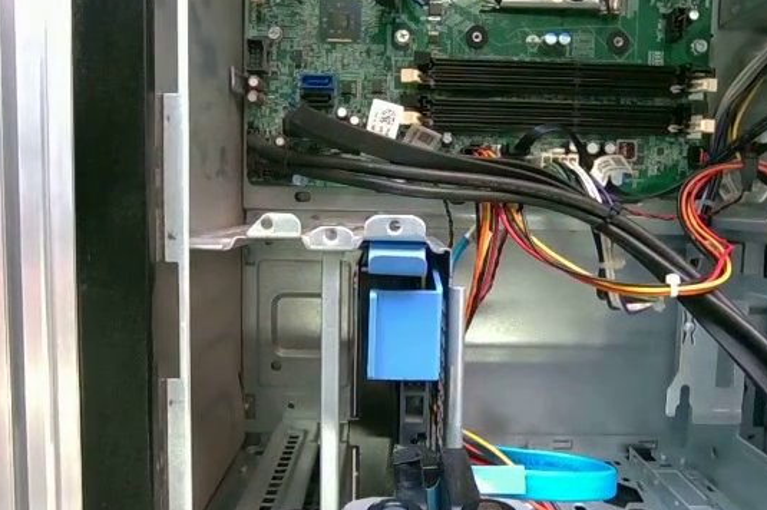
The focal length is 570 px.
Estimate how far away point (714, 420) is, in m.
0.269
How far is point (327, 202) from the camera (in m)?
0.308
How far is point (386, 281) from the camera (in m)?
0.164
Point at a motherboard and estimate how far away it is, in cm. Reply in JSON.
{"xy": [440, 22], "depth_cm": 29.4}
